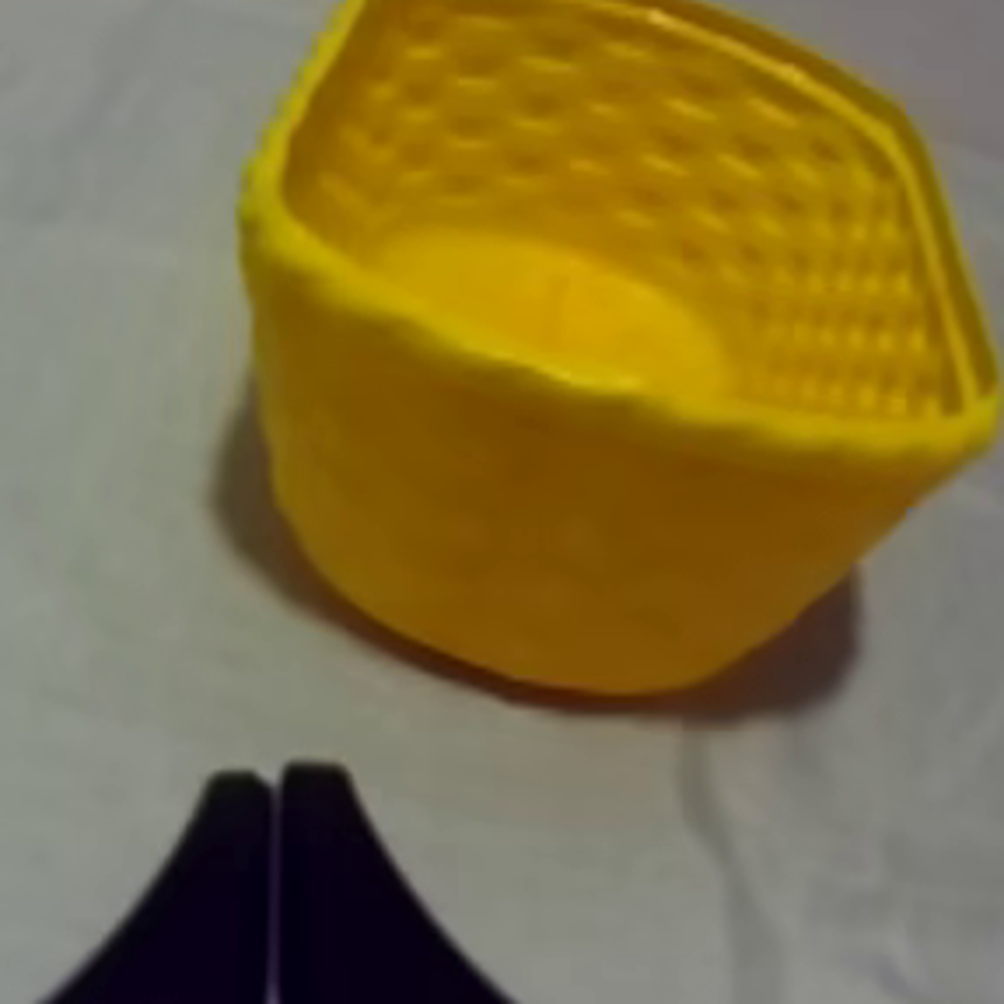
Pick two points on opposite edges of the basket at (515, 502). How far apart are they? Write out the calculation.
True span ~ 16.2 cm
Opposite edges: (247, 164), (916, 499)
Span in the image = sqrt((916 - 247)**2 + (499 - 164)**2) = 748 px
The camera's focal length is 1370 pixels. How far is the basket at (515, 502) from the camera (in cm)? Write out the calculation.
Distance from the camera = focal length * true span / span in the image = 1370 * 16.2 / 748 = 29.7 cm
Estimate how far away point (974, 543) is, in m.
0.404
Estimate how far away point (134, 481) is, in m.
0.363
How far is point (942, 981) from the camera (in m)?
0.291
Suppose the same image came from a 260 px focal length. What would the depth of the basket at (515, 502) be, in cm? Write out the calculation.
Distance from the camera = focal length * true span / span in the image = 260 * 16.2 / 748 = 5.6 cm
